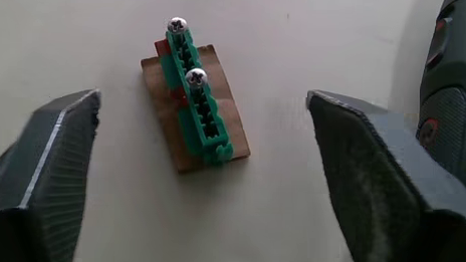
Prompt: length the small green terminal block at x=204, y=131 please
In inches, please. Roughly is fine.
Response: About 2 inches.

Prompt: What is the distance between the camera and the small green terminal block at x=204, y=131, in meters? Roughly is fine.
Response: Close to 0.11 meters.

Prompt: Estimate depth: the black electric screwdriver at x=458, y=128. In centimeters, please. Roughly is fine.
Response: 10 centimeters, roughly.

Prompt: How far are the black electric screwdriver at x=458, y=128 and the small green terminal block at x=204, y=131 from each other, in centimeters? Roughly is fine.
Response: Approximately 7 centimeters.

